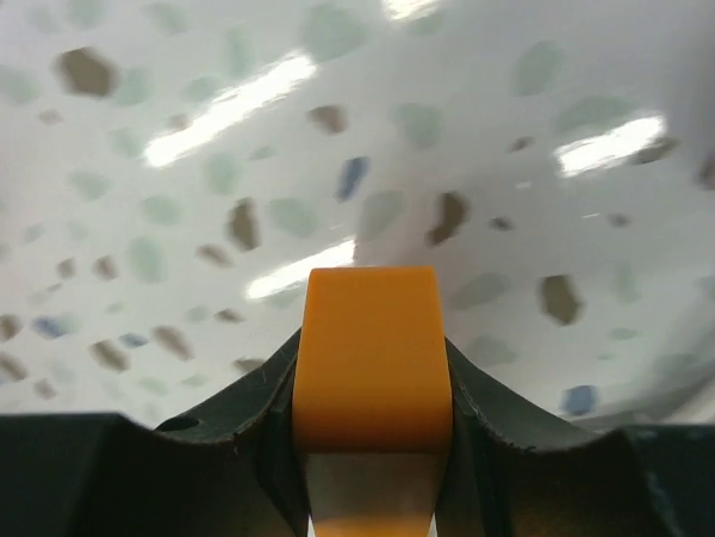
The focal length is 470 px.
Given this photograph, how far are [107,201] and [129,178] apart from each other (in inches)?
0.62

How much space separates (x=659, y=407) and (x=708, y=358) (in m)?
0.026

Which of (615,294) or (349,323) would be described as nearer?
(349,323)

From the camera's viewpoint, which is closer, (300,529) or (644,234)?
(300,529)

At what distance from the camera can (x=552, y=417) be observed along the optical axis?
3.01 inches

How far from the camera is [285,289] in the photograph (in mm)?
182

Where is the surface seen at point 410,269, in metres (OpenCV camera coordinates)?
(0.013, 0.000, 0.114)

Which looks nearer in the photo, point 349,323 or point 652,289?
point 349,323

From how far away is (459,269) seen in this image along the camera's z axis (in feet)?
0.522

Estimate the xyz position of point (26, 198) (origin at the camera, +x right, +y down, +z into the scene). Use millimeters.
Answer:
(-133, -28, 193)

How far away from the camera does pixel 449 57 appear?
129 millimetres

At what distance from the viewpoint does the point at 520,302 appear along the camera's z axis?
0.522 feet

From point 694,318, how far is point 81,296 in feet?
0.792

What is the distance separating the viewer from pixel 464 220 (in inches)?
5.92

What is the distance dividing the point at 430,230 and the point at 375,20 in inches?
2.52

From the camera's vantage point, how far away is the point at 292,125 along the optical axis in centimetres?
15.0

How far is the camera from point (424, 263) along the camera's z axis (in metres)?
0.161

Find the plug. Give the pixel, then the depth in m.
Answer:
[372, 346], 0.099 m
